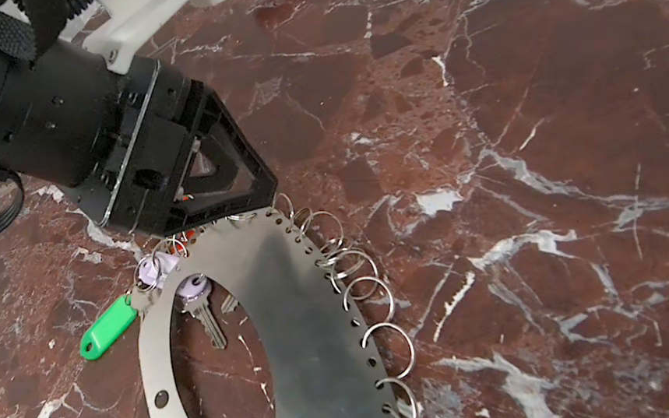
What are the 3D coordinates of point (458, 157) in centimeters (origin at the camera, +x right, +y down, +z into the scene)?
(6.1, -2.7, 30.9)

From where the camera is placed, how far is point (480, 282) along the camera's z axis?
26.8 centimetres

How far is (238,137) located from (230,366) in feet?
0.395

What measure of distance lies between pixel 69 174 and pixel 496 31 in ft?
0.874

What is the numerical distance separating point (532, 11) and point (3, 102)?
0.989 feet

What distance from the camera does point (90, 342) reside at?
32.6cm

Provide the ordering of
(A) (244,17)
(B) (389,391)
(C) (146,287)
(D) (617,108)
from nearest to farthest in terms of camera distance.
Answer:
(B) (389,391) → (D) (617,108) → (C) (146,287) → (A) (244,17)

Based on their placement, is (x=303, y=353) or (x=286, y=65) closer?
(x=303, y=353)

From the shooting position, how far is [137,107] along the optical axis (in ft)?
0.632

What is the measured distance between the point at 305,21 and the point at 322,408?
0.290 meters

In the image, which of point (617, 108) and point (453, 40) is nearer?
point (617, 108)

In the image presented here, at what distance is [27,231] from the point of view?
426mm

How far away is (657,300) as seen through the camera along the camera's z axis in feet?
0.796

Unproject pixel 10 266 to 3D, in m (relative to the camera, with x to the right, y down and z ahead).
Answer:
(-0.280, 0.050, 0.409)

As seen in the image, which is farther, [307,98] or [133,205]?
[307,98]

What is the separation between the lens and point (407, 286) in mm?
279

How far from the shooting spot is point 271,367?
0.887 ft

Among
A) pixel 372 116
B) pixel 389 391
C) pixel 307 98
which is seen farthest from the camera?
pixel 307 98

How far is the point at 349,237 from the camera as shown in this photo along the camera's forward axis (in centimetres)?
30.5

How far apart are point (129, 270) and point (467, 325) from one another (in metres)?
0.218

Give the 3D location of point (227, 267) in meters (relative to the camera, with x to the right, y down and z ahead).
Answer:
(-0.064, 0.032, 0.309)

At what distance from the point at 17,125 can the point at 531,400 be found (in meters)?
0.220

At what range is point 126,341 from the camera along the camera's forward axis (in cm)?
32.0
